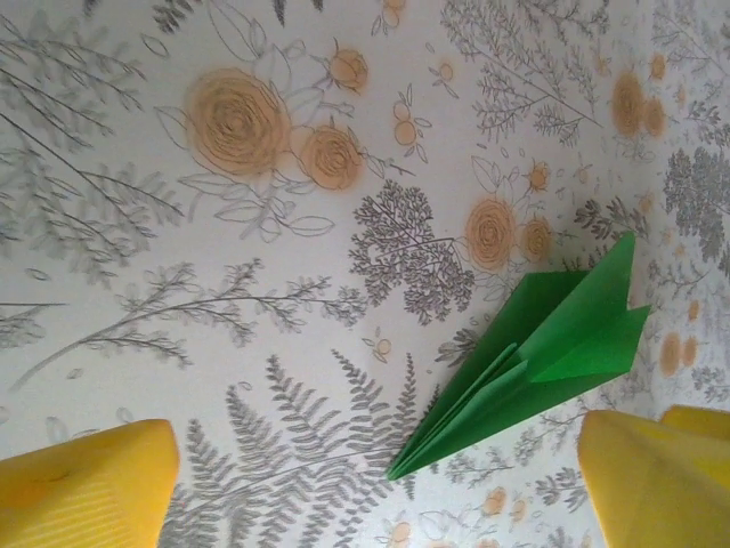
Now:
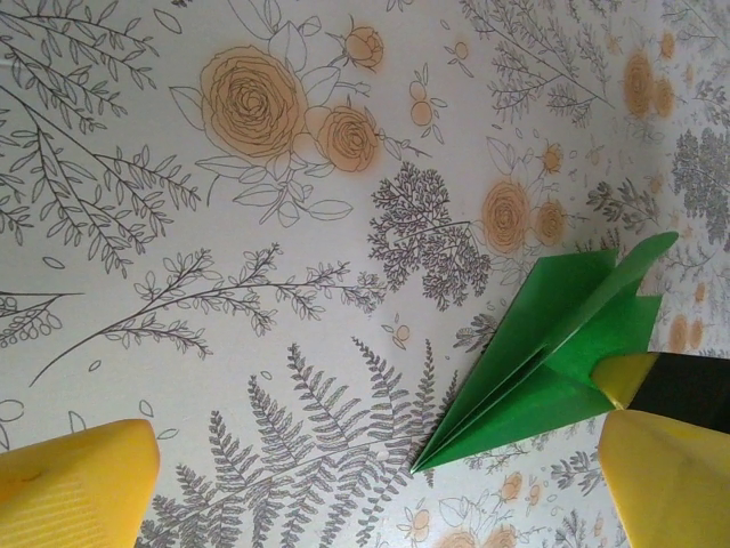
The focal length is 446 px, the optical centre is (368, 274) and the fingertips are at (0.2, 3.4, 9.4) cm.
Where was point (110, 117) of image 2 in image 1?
[96, 136]
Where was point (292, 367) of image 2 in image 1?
[271, 378]
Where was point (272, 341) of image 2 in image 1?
[251, 353]
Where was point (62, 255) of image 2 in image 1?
[47, 267]
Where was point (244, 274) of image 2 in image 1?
[225, 287]
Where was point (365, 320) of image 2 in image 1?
[346, 333]
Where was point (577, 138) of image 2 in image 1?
[564, 157]
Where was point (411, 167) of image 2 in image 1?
[394, 185]
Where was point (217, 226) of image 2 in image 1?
[199, 241]
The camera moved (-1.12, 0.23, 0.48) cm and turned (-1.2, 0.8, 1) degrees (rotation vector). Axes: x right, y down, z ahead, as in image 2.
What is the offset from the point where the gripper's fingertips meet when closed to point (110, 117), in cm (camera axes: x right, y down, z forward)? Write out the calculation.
Match in image 1: (96, 136)
Lens distortion: small
With the camera's turn undone = (96, 136) rotated by (1.2, -0.8, -1) degrees = (83, 129)
Parallax in x = 83 - 110 = -27 px
Pixels from centre = 83 - 368 = -285 px
Depth = (focal length · move right - pixels from centre · move ahead) / parallax = (446 · (-1.12) - (-285) · 0.48) / (-27) = (-499.52 - (-136.8)) / (-27) = -362.72 / (-27) = 13.4 cm
Right of the camera ≈ -7.9 cm
Down from the camera ≈ -4.8 cm
From the fingertips = (right, down, depth) - fingertips = (-7.9, -4.8, 13.4) - (0.2, 3.4, 9.4) = (-8.1, -8.2, 4.0) cm
Between the fingers? no
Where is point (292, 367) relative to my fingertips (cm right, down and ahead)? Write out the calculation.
Match in image 1: (271, 378)
Lens distortion: small
With the camera's turn undone = (271, 378) rotated by (1.2, -0.8, -1) degrees = (267, 370)
Parallax in x = 267 - 292 = -25 px
Pixels from centre = 267 - 368 = -101 px
Depth = (focal length · move right - pixels from centre · move ahead) / parallax = (446 · (-1.12) - (-101) · 0.48) / (-25) = (-499.52 - (-48.48)) / (-25) = -451.04 / (-25) = 18.0 cm
Right of the camera = (x - centre x) · depth / focal length = (292 - 368) · 18.0 / 446 = -3.1 cm
Down from the camera = (y - centre y) · depth / focal length = (367 - 274) · 18.0 / 446 = 3.8 cm
From the fingertips = (right, down, depth) - fingertips = (-3.1, 3.8, 18.0) - (0.2, 3.4, 9.4) = (-3.3, 0.4, 8.6) cm
Between the fingers? no
